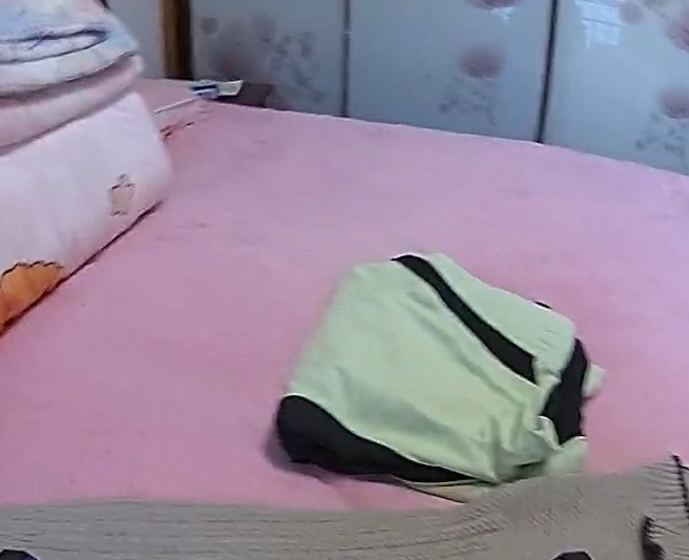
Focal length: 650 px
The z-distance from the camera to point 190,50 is 2.38 metres.
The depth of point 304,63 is 2.30 metres.
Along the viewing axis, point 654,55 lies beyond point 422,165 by 0.59 metres.
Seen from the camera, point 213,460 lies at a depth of 0.54 metres.
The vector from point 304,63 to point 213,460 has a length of 2.00 metres.
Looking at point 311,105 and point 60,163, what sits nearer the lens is point 60,163.
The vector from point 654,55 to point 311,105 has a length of 1.25 metres.
